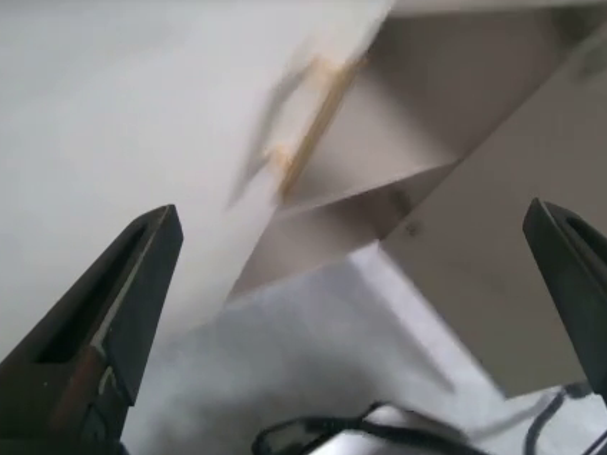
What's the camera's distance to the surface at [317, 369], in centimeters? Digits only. 89
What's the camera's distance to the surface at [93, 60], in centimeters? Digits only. 18
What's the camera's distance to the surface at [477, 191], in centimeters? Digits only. 71
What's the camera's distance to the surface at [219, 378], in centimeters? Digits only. 82
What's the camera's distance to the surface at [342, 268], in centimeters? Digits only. 102
